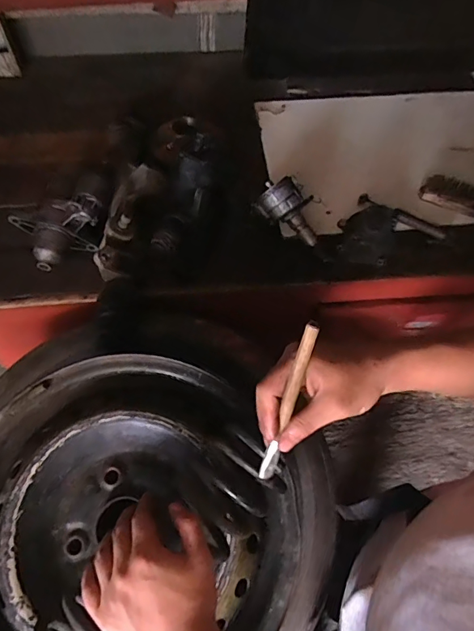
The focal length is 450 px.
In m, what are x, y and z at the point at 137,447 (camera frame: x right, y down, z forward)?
(-0.116, 0.154, 0.527)

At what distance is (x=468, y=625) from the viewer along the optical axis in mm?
259

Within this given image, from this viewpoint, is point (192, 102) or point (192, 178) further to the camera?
point (192, 102)

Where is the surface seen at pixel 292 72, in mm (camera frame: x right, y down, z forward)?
(131, -575, 1070)

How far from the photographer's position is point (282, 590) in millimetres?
475

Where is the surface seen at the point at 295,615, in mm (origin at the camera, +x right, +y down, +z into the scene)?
(75, 382, 574)

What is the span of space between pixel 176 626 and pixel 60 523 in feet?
0.712

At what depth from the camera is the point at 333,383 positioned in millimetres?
369

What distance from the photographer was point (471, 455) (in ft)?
4.269

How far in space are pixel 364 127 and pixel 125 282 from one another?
629 millimetres

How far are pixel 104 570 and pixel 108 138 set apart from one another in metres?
0.715

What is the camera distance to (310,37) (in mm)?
984

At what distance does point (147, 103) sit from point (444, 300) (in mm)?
729

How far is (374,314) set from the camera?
889mm

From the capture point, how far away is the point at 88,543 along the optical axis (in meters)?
0.501

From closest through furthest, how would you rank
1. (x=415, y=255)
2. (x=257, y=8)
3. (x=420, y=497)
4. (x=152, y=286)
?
(x=420, y=497) < (x=152, y=286) < (x=415, y=255) < (x=257, y=8)

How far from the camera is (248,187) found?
85.6cm

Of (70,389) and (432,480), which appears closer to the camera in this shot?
(70,389)

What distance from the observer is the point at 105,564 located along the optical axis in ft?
1.253

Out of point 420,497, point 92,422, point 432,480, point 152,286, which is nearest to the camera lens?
point 420,497

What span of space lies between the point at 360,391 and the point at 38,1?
984 mm

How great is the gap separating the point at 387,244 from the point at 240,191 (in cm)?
28.4

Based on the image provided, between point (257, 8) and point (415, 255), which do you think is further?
point (257, 8)
